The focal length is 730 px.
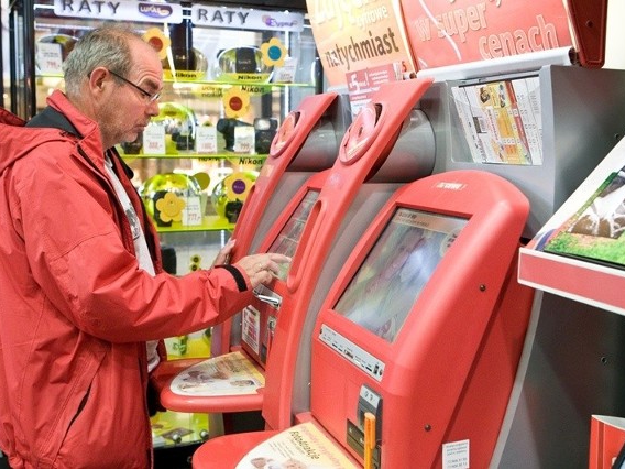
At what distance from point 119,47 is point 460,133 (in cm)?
104

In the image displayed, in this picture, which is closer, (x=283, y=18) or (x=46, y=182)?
(x=46, y=182)

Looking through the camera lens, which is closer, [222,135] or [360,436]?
[360,436]

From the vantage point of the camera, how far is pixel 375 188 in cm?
186

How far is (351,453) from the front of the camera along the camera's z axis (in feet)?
5.10

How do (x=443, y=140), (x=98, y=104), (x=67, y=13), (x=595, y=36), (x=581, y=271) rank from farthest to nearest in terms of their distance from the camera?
(x=67, y=13)
(x=98, y=104)
(x=443, y=140)
(x=595, y=36)
(x=581, y=271)

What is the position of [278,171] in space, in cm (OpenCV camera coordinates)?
(-11, -21, 247)

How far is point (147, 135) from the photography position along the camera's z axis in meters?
3.86

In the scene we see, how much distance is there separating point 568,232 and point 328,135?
1370mm

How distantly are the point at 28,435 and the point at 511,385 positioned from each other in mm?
1292

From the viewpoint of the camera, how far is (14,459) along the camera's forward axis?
2040 millimetres

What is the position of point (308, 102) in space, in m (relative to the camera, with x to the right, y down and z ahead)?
(-0.01, -0.46, 2.53)

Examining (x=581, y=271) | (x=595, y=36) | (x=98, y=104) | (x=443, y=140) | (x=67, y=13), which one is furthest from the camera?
(x=67, y=13)

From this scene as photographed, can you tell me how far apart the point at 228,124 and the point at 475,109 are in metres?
2.56

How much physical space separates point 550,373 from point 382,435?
1.19ft

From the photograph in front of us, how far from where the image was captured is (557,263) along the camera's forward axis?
1.14 meters

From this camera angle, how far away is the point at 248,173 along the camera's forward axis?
13.5 ft

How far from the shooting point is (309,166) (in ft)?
8.38

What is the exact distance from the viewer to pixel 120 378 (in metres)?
1.97

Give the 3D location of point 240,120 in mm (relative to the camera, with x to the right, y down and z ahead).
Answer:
(-404, -638, 4087)

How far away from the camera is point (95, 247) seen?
1.79 meters

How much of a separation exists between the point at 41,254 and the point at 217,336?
2.83ft

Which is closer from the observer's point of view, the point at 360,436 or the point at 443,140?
the point at 360,436
